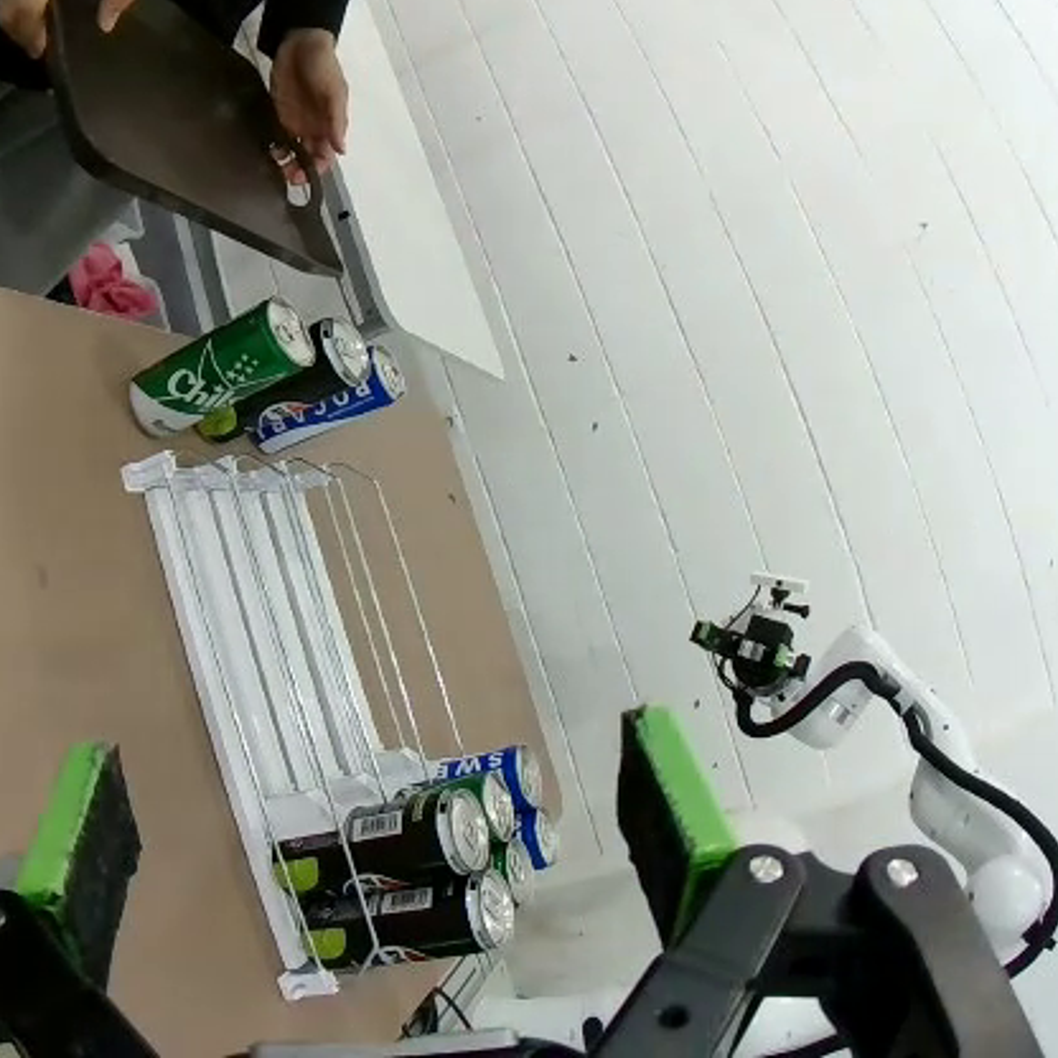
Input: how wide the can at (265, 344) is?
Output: 49 mm
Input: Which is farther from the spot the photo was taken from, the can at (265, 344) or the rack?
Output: I'd go with the rack.
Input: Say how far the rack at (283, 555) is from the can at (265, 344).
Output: It's about 213 mm.
